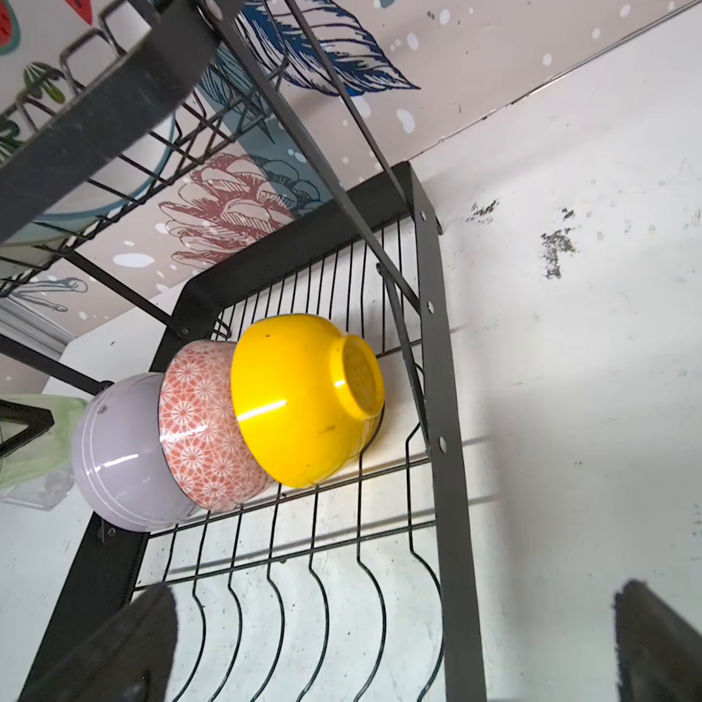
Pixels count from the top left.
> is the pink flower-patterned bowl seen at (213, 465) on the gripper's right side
No.
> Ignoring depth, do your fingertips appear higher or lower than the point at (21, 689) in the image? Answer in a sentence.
The fingertips are higher in the image.
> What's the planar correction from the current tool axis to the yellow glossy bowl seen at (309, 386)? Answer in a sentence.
To center the yellow glossy bowl seen at (309, 386) on the tool axis, the gripper moves 4.7 cm to the left and 4.2 cm down.
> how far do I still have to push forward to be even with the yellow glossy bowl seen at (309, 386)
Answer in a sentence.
The remaining forward travel before the fingers are even with the yellow glossy bowl seen at (309, 386) is 15.5 cm.
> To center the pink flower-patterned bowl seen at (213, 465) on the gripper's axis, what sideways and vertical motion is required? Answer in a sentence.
In the end effector's frame, pointing the fingers straight at the pink flower-patterned bowl seen at (213, 465) calls for a shift of 11.0 cm to the left and 9.3 cm down.
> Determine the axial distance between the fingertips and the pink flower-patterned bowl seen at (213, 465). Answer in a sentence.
The remaining forward travel before the fingers are even with the pink flower-patterned bowl seen at (213, 465) is 15.2 cm.
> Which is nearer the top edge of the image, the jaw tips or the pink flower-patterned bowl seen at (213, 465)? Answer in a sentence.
The pink flower-patterned bowl seen at (213, 465) is nearer the top of the image than the jaw tips.
